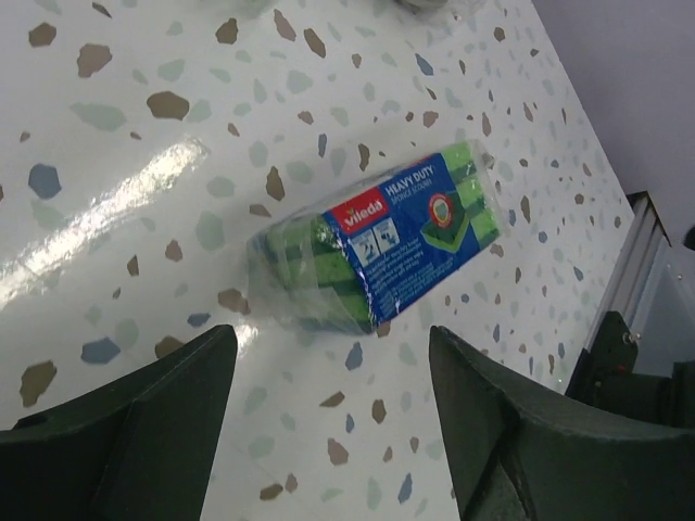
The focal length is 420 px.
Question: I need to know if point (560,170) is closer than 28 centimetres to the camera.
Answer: No.

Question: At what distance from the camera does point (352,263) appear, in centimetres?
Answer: Approximately 18.8 centimetres.

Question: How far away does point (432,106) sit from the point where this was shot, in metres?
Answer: Approximately 0.342 metres.

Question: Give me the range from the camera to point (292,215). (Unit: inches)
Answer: Approximately 10.2 inches.

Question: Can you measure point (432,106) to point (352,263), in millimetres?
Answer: Approximately 210 millimetres.

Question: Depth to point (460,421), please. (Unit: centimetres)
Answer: Approximately 10.8 centimetres.

